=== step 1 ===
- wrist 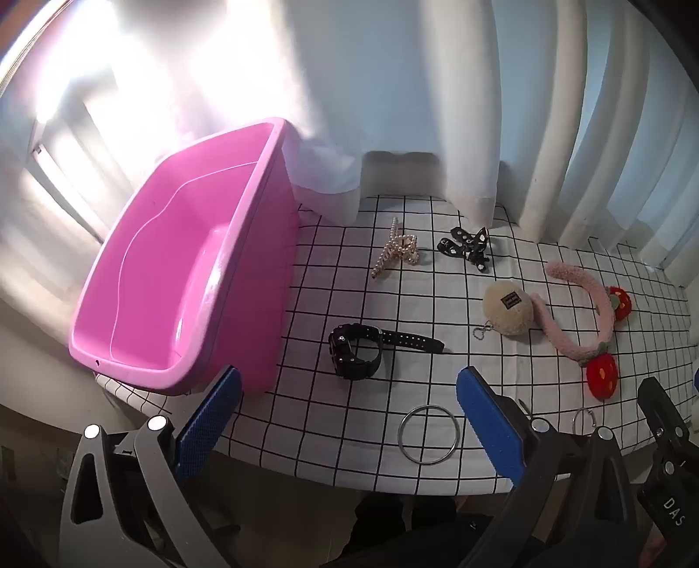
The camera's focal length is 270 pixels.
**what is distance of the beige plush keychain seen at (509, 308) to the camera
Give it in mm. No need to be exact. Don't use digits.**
Two hundred eighty-three millimetres

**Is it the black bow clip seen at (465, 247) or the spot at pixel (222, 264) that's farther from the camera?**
The black bow clip seen at (465, 247)

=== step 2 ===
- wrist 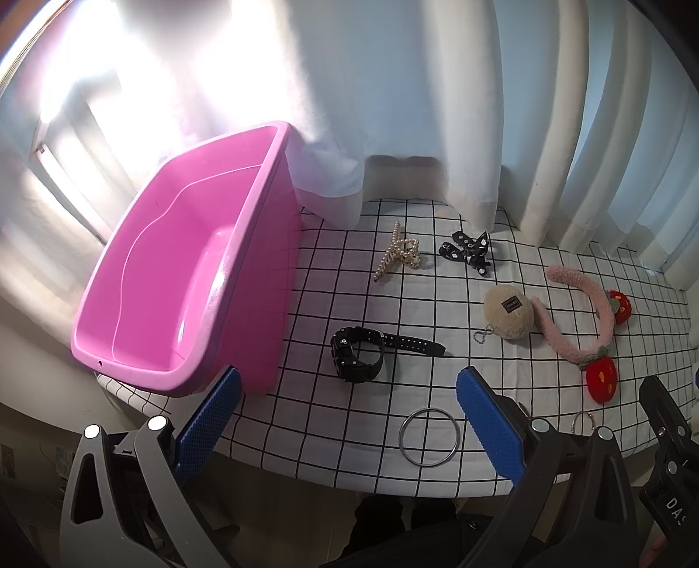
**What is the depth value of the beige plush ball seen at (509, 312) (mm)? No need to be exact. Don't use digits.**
Two hundred eighty-five millimetres

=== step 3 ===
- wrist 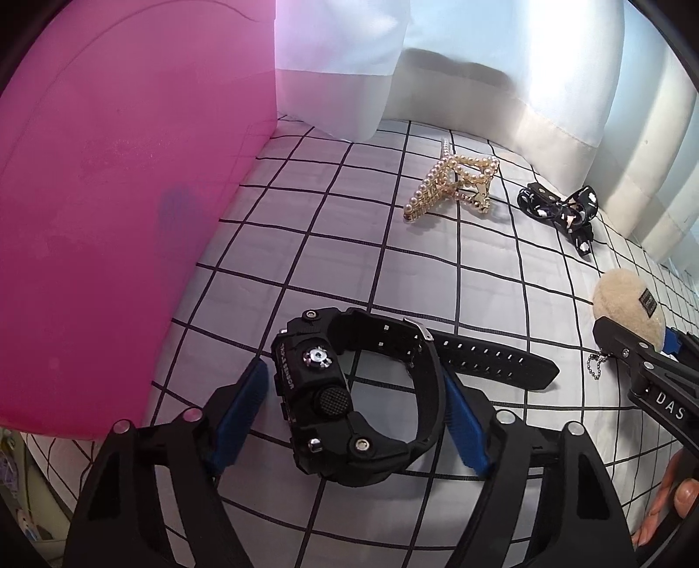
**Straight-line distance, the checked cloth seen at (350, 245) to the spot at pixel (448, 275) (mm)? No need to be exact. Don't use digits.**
Sixty-one millimetres

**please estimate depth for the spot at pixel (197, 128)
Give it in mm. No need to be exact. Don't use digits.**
One hundred seven millimetres

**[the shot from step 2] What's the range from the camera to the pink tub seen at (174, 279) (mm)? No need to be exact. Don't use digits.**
Three hundred eighty-four millimetres

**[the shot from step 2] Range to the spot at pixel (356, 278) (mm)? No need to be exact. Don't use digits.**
Three hundred ninety-one millimetres

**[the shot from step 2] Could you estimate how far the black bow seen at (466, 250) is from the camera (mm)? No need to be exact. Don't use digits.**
Three hundred sixty-one millimetres

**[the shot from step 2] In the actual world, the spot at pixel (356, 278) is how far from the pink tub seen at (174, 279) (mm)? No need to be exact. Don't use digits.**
Three hundred eight millimetres

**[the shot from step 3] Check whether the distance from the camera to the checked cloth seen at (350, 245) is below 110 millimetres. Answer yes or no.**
No

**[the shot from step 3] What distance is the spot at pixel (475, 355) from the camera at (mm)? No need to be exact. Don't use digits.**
One hundred twelve millimetres

